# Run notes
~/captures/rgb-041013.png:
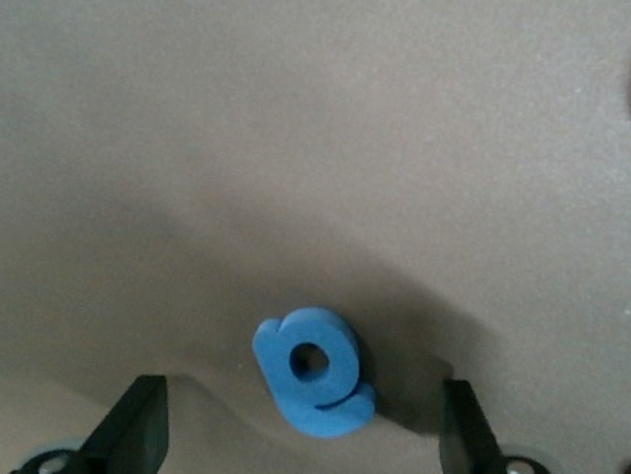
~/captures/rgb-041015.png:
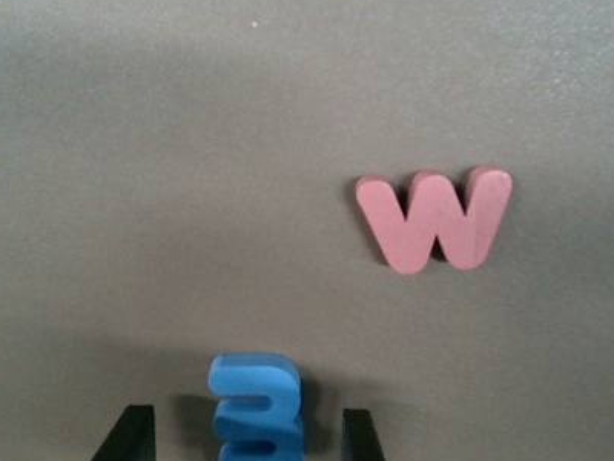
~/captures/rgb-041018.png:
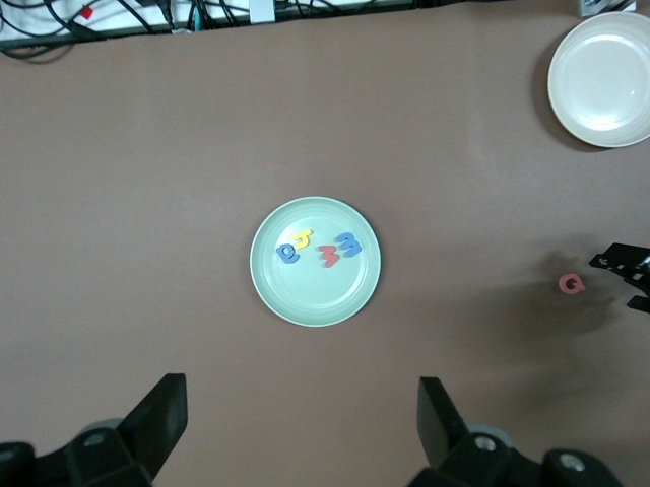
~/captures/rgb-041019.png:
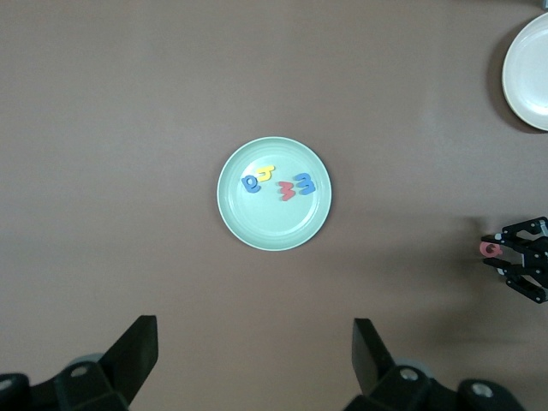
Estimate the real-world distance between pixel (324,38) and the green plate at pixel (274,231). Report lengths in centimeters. 34.9
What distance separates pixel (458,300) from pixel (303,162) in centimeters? 39.0
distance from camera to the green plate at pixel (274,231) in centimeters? 60.1
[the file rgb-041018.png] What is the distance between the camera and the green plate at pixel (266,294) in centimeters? 60.8
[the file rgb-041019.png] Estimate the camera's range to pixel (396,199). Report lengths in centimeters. 60.0
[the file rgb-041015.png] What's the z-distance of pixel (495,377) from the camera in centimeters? 16.0
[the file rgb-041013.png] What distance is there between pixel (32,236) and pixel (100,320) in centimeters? 2.7
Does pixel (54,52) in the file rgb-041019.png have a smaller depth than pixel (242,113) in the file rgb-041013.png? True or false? false
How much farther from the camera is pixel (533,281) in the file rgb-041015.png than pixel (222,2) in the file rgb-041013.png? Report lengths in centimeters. 2.3
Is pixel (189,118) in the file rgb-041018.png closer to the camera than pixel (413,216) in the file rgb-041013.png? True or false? false
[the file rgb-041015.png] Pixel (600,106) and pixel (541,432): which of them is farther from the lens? pixel (541,432)
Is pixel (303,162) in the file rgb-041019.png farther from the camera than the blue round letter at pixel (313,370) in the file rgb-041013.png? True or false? true
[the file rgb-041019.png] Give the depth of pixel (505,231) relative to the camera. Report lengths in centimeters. 54.1
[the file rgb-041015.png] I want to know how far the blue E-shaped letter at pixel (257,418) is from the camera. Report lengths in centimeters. 15.4
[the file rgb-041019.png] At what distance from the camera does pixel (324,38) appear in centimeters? 57.5
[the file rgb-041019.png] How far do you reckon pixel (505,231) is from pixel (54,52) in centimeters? 83.5
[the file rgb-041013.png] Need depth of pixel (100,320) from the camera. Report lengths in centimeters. 15.6
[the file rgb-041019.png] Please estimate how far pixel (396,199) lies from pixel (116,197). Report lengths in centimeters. 51.2
